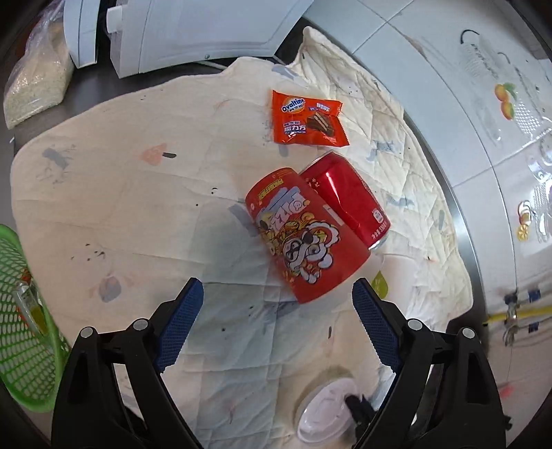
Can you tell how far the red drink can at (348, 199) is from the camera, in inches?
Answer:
8.1
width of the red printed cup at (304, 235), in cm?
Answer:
6.2
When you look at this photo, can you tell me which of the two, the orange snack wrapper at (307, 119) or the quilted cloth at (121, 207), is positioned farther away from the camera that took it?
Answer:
orange snack wrapper
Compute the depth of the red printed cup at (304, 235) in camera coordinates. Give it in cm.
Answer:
15.5
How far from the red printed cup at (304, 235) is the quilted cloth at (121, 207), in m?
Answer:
0.154
